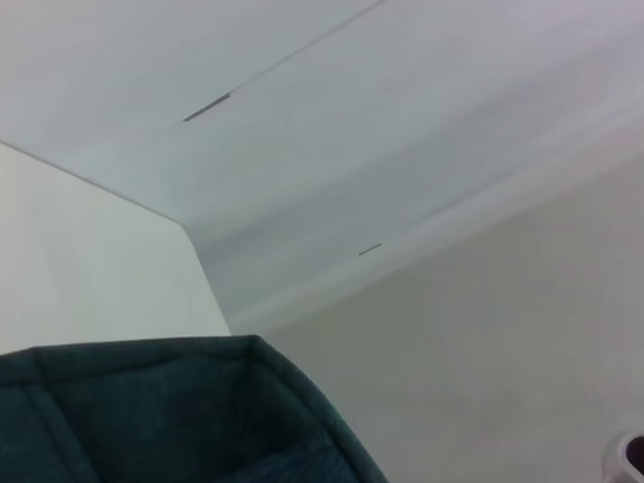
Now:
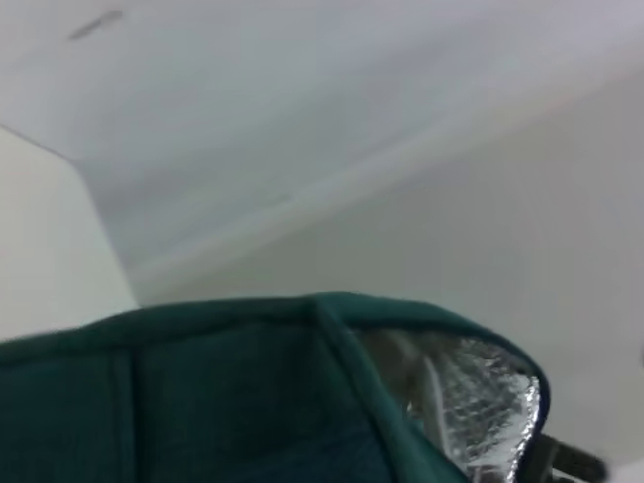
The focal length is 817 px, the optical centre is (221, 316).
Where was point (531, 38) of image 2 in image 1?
[614, 83]
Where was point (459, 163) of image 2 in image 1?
[552, 202]
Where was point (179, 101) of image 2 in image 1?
[274, 163]
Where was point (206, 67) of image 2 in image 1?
[298, 133]
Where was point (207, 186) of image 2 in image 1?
[301, 236]
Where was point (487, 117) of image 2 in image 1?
[578, 158]
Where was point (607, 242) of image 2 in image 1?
out of view
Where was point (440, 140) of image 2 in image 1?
[530, 182]
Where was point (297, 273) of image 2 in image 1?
[392, 315]
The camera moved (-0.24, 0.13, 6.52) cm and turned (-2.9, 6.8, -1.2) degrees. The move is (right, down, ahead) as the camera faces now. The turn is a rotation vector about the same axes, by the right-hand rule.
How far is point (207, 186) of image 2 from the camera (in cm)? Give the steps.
Match in image 1: (301, 236)
Lens distortion: small
Without the rotation = (301, 236) rotated by (2.9, -6.8, 1.2) degrees = (206, 195)
Disparity in y = 195 − 186 = 9 px, too small to triangulate
Depth ≈ 103.1 cm
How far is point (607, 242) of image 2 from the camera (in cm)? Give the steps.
Match in image 1: out of view, so can't triangulate
Depth ≈ 143.4 cm
